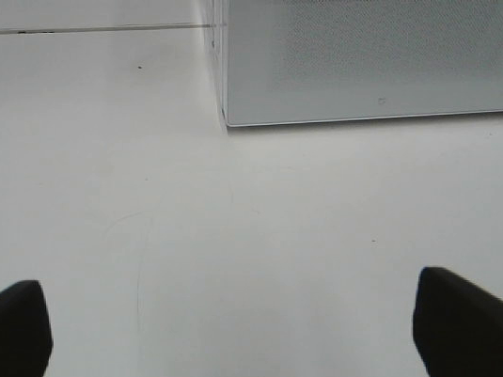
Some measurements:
Estimate how far the microwave @ (294, 60) sits to the left or right of the gripper tips. Tell me briefly. Answer: Something like 7.1 cm to the right.
What is the forward (approach-axis) distance from the jaw tips to the microwave @ (294, 60)? Tell me briefly. Answer: Approximately 41.2 cm.
